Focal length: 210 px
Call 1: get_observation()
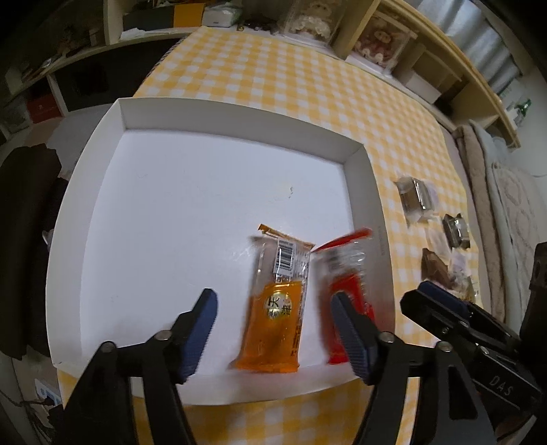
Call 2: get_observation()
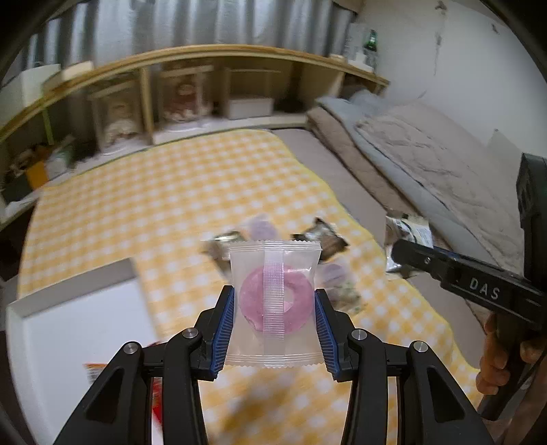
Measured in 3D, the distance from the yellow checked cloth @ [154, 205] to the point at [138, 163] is 6.8 in.
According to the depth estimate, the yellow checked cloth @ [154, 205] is 14.4 in from the camera.
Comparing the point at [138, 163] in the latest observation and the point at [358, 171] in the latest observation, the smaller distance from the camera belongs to the point at [138, 163] in the latest observation.
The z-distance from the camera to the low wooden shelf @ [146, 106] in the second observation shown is 15.5 in.
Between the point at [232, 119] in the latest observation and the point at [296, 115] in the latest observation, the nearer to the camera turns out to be the point at [232, 119] in the latest observation.
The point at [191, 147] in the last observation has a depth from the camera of 19.3 in.
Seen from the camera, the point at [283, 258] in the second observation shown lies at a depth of 4.9 in.
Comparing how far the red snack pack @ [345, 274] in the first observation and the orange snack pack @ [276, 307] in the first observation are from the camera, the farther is the red snack pack.
